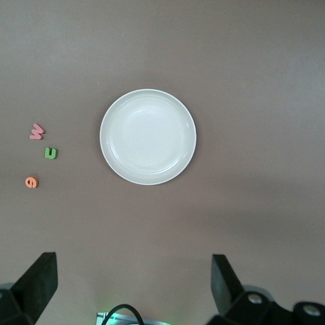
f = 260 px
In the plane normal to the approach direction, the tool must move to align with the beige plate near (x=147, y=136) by 0 cm to the right and 7 cm up.
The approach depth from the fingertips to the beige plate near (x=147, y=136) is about 41 cm.
